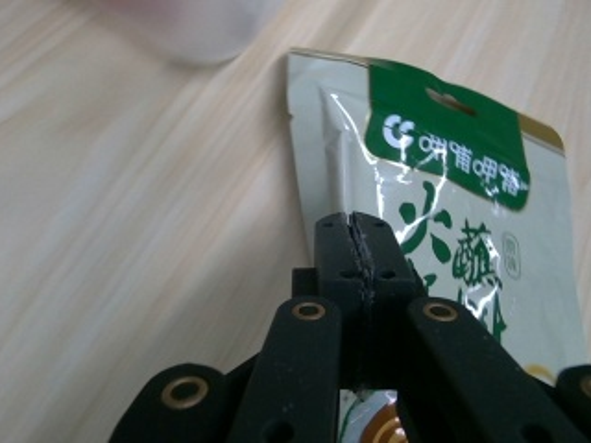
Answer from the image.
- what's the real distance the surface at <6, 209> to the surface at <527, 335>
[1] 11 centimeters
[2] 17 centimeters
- 2
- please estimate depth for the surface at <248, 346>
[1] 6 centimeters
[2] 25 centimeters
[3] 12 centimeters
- 3
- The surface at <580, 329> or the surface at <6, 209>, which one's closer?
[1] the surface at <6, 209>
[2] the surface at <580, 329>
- 1
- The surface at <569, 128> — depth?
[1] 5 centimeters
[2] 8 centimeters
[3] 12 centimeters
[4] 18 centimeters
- 4
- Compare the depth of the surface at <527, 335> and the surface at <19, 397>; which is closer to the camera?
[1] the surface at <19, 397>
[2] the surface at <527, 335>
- 1
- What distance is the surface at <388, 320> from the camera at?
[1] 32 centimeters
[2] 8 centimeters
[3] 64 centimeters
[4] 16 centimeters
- 2
